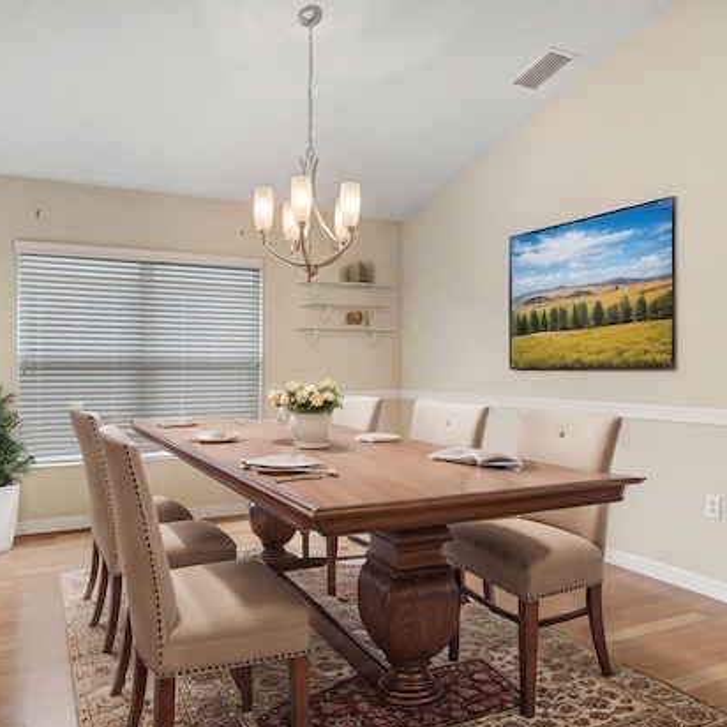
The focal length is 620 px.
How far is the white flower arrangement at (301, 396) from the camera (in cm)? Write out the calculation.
Edges: (268, 398), (343, 395)
Real size: about 31.3 cm
Size in pixels = sqrt((343 - 268)^2 + (398 - 395)^2) = 75 px
Depth = focal length * real size / size in pixels = 620 * 31.3 / 75 = 258.7 cm
